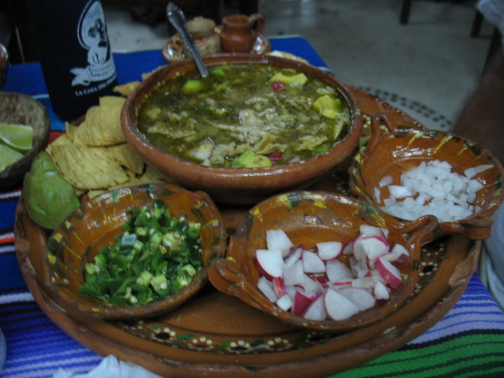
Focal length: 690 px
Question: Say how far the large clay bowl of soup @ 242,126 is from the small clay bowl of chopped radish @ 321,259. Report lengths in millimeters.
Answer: The distance is about 155 millimeters.

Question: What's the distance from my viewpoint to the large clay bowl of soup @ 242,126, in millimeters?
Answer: Approximately 584 millimeters.

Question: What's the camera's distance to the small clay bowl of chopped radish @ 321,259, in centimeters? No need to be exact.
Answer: It's 48 centimeters away.

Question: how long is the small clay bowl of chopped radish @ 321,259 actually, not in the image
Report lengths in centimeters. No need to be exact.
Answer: My estimate is 14 centimeters.

